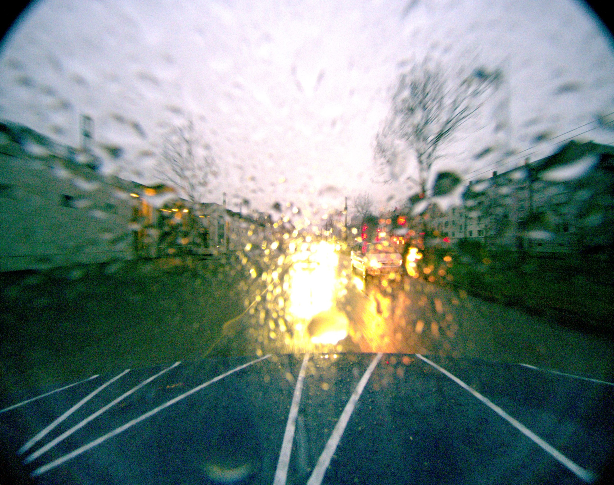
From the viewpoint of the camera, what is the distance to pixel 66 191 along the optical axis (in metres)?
11.0

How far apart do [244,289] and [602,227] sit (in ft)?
163

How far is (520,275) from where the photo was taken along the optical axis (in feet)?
31.0

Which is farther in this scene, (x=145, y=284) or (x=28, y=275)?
(x=28, y=275)

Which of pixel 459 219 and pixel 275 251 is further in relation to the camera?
pixel 459 219

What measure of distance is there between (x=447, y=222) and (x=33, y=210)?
72.5 m

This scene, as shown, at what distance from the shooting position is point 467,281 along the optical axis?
305 inches

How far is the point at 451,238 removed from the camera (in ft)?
189

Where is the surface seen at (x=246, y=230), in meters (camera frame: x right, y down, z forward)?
(-11.88, -2.81, 41.87)

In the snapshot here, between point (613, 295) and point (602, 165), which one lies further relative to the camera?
point (602, 165)

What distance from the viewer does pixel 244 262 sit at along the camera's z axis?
664 inches

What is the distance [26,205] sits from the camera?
941 centimetres

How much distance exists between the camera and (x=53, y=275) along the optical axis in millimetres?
9422

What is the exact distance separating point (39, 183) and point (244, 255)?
1613 cm

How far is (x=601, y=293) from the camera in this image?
5.76 meters

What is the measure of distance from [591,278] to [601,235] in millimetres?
37168

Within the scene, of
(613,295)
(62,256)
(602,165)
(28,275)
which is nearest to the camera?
(613,295)

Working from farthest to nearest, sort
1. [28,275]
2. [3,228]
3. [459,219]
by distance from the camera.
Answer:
[459,219] → [28,275] → [3,228]

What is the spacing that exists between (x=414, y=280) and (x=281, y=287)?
5527mm

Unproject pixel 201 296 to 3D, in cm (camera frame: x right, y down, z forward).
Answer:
(-329, 160, 667)

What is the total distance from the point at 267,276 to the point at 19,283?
889 cm

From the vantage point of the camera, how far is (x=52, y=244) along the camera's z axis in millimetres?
10380

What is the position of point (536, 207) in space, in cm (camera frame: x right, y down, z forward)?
(3813, -631, 3595)
